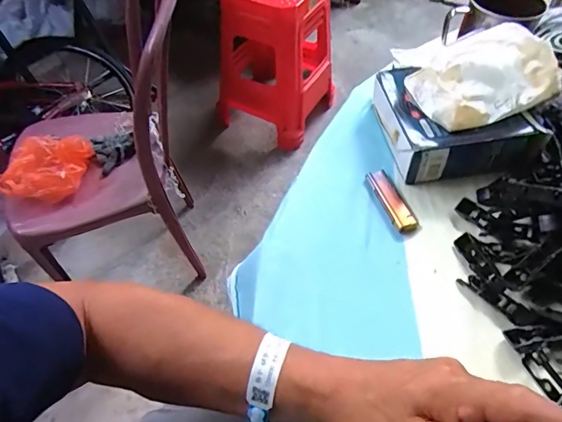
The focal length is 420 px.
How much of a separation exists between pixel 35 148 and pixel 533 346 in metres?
1.064

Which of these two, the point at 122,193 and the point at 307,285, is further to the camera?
the point at 122,193

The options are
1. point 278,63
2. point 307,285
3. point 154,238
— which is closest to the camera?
point 307,285

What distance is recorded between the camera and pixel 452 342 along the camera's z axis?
0.366m

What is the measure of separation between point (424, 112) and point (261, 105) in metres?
1.306

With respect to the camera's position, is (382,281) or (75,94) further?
(75,94)

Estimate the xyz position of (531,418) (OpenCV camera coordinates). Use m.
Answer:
(0.144, 0.119, 0.241)

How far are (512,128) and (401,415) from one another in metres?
0.338

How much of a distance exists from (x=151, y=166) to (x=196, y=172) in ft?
2.948

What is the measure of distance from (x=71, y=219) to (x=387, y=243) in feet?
2.591

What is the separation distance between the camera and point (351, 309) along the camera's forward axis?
0.393 meters

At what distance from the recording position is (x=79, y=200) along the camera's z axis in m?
0.975

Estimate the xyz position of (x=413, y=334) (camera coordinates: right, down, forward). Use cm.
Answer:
(11.9, 11.1, 37.6)

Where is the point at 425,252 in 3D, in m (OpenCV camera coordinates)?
(0.145, 0.042, 0.420)

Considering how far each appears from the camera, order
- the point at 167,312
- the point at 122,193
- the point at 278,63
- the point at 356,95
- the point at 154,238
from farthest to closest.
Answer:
the point at 278,63
the point at 154,238
the point at 122,193
the point at 356,95
the point at 167,312

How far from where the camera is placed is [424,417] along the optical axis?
0.254m

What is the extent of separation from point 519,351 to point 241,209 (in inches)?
48.72

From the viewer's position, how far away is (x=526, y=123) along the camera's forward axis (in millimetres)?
456

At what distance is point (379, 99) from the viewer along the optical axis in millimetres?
514

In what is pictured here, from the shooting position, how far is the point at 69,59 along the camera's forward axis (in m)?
2.169

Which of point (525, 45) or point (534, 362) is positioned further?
point (525, 45)

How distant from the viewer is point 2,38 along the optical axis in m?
1.988

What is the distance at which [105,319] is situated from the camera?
1.079 feet
